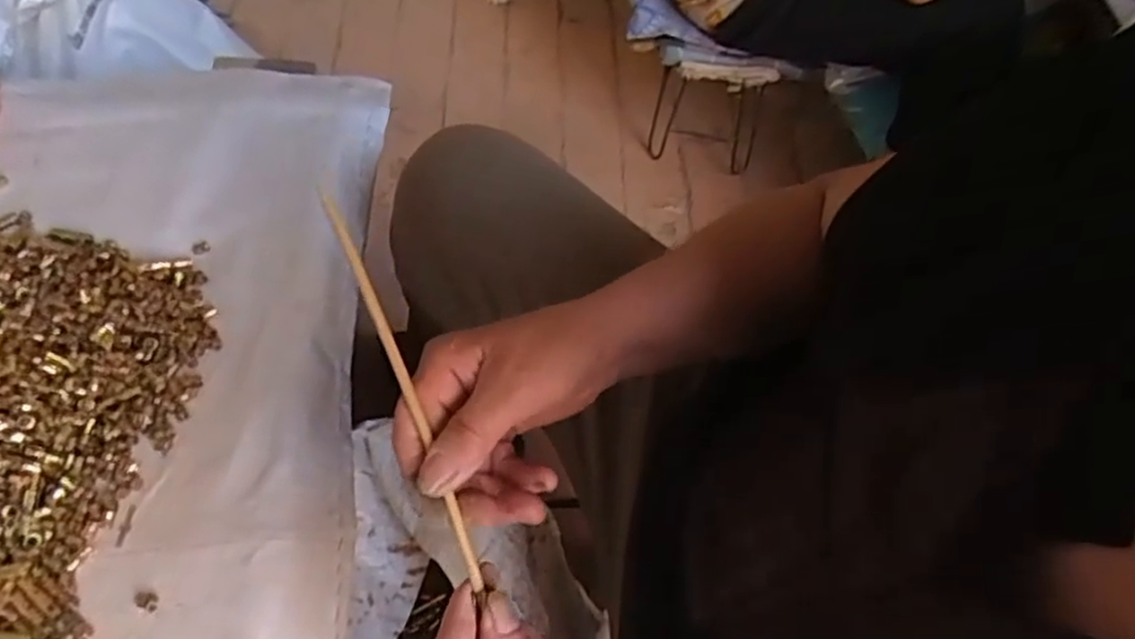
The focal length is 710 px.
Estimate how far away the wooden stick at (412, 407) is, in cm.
33.1
